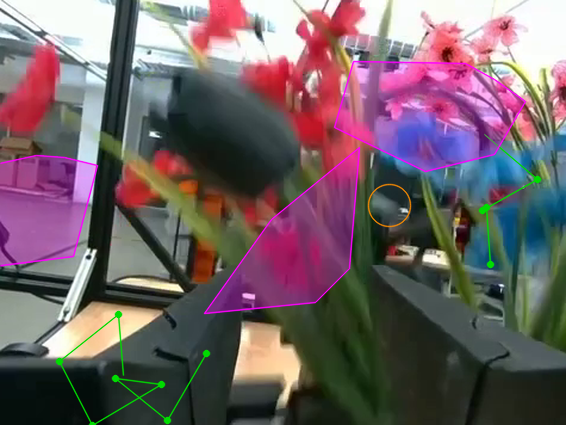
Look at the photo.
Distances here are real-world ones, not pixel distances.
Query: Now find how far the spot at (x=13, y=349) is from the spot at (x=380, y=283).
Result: Approximately 62.2 cm
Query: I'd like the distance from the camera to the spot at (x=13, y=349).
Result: Approximately 52.9 cm
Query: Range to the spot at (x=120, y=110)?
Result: Approximately 74.4 cm
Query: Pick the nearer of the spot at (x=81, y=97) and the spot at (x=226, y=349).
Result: The spot at (x=226, y=349)
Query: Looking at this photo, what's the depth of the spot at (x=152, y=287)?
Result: Approximately 84.6 cm
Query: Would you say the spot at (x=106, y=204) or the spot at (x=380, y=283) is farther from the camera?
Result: The spot at (x=106, y=204)
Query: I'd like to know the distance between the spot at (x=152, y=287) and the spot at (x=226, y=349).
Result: Approximately 82.2 cm
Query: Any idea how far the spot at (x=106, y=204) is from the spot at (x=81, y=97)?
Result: Approximately 514.0 cm
